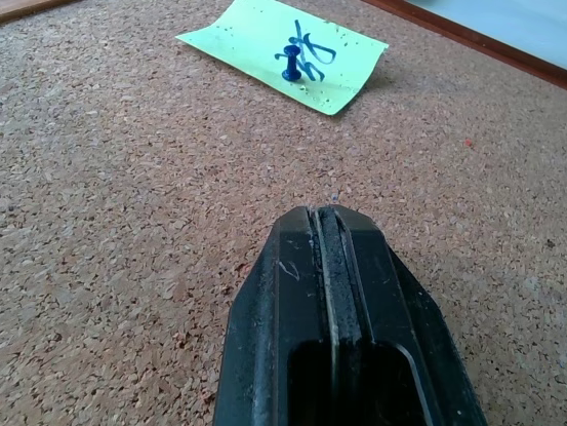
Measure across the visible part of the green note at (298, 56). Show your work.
Real size ≈ 7.4 cm
Edges: (215, 23), (364, 82)
Size in pixels = √((364 - 215)² + (82 - 23)²) = 160 px
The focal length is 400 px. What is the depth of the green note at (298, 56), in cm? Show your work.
Depth = focal length · real size / size in pixels = 400 · 7.4 / 160 = 18.5 cm
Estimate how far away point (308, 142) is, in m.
0.141
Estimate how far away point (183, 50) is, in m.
0.165
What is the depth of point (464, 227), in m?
0.128
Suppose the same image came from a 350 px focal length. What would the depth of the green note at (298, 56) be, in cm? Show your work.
Depth = focal length · real size / size in pixels = 350 · 7.4 / 160 = 16.2 cm
